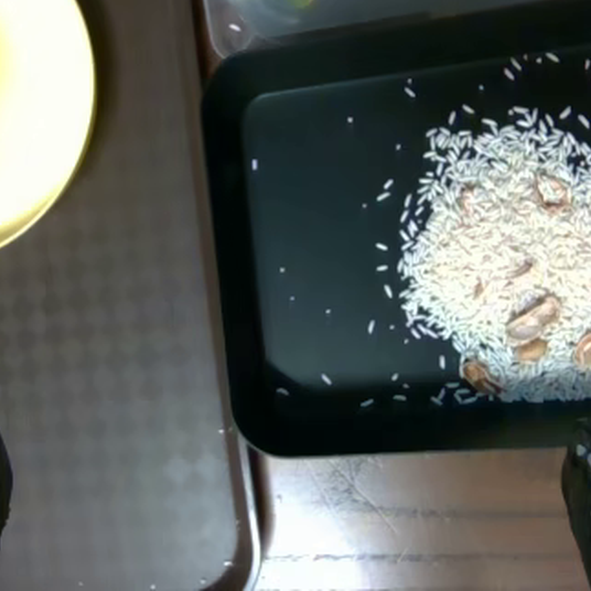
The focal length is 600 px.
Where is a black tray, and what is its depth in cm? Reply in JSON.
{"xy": [293, 222], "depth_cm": 30.4}
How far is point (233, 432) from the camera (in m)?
0.310
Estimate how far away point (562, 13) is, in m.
0.255
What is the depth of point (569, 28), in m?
0.265
